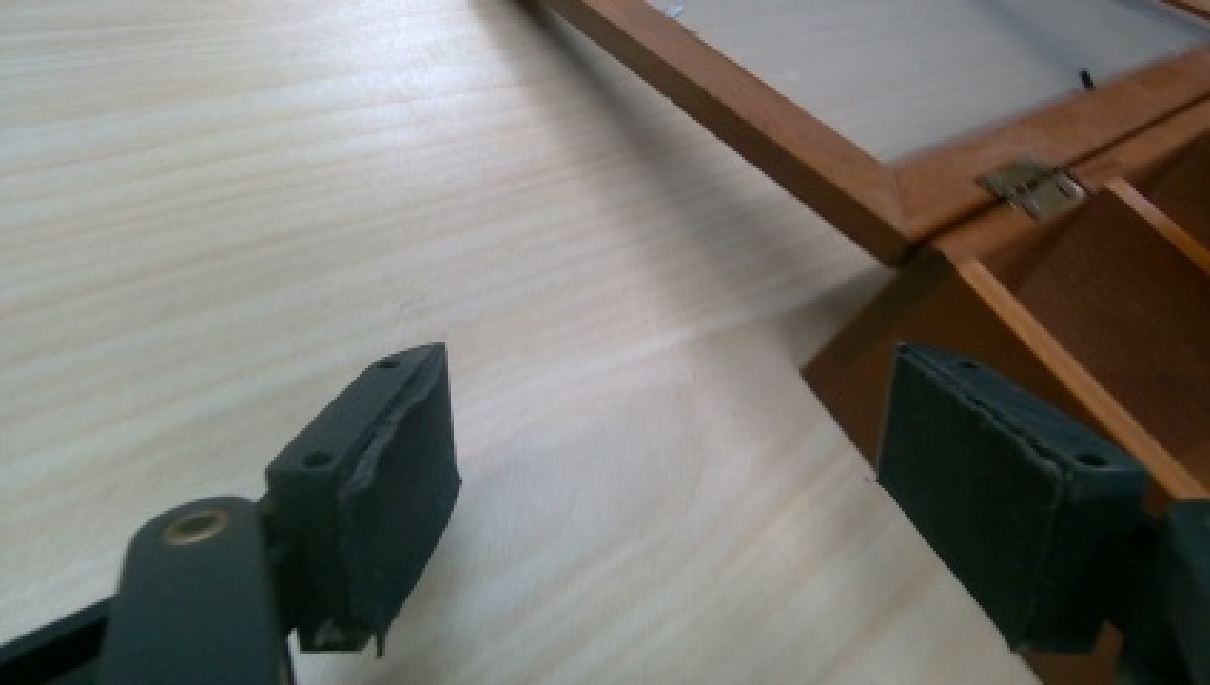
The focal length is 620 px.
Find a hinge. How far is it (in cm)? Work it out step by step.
Location: (1040, 186)
Edge pixels: (1003, 166), (1072, 207)
Apparent span = sqrt((1072 - 1003)^2 + (207 - 166)^2) = 80 px
Physical span ≈ 1.6 cm
Distance = focal length * physical span / apparent span = 620 * 1.6 / 80 = 12.4 cm
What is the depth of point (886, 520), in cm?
14.1
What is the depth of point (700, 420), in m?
0.143
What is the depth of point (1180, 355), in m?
0.140
